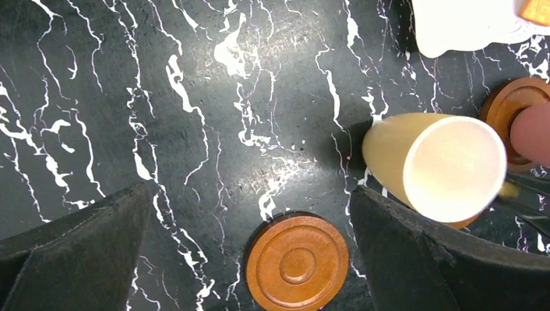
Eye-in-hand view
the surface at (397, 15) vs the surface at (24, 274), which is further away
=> the surface at (397, 15)
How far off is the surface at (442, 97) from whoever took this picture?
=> 38 centimeters
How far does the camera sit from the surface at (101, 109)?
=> 28 centimeters
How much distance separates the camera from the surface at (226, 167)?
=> 32 centimeters
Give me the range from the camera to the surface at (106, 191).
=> 30 centimeters
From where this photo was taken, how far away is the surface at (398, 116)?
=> 31 centimeters
